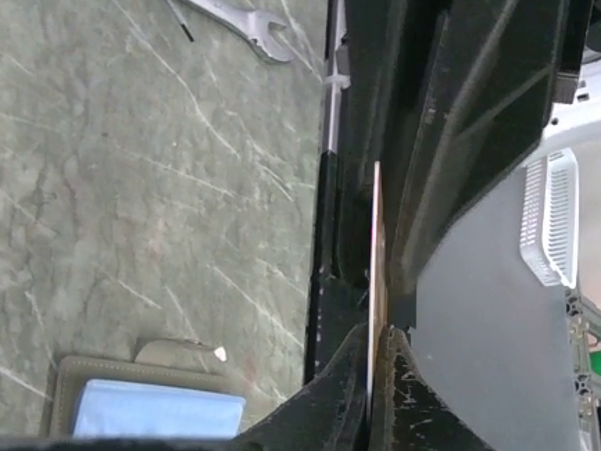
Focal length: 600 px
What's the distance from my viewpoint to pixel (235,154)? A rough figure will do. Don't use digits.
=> four hundred sixty-eight millimetres
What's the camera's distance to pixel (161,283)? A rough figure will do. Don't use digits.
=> three hundred eighty-nine millimetres
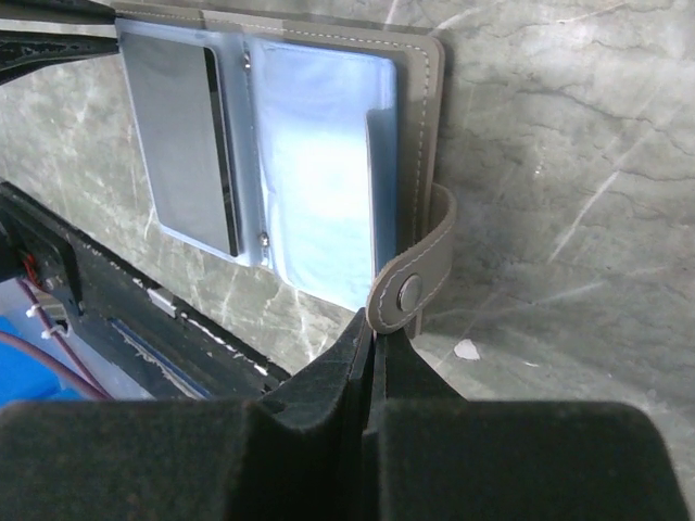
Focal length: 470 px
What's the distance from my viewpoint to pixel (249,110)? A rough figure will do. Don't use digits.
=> one hundred seventy-eight millimetres
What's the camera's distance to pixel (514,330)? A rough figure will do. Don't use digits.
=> one hundred forty-eight millimetres
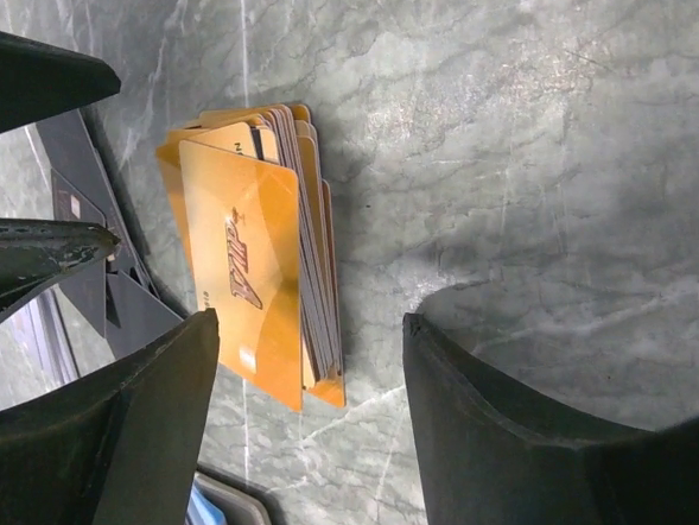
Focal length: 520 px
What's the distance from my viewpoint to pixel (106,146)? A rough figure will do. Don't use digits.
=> two hundred thirty-six millimetres
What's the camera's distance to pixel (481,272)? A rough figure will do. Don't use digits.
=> one hundred thirty-three millimetres
